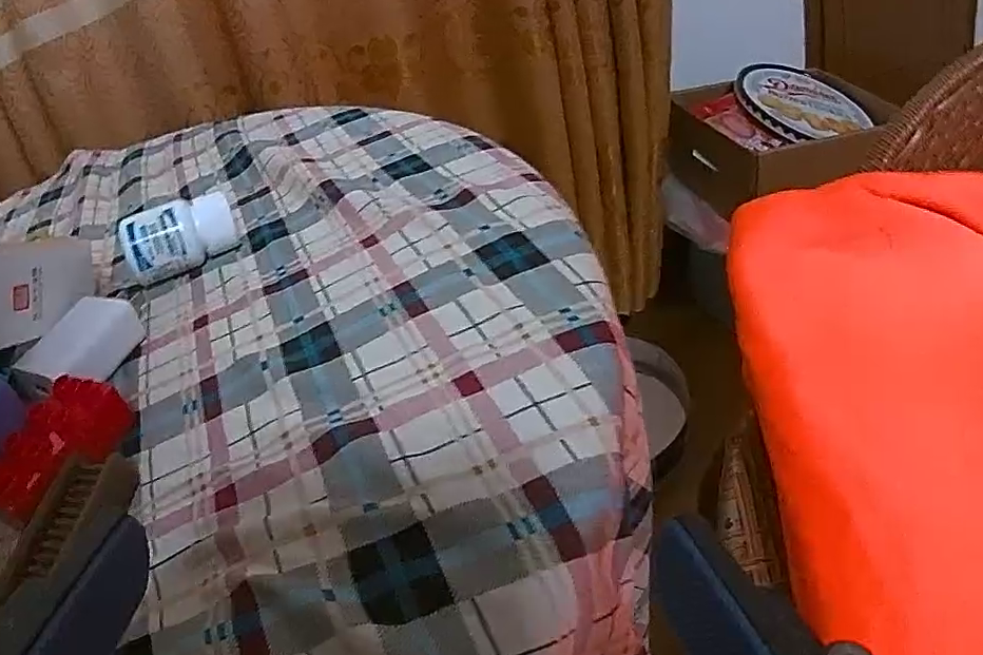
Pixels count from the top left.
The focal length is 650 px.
Operator: Based on the photo, is the white pill bottle narrow enough to grip with fingers that open to 0.076 m? Write 1 for yes and 0 for no.
Robot: 1
Operator: If we moved the white pill bottle instead of the camera, which way sideways would it need to go to be horizontally centred in the photo?
Robot: Right
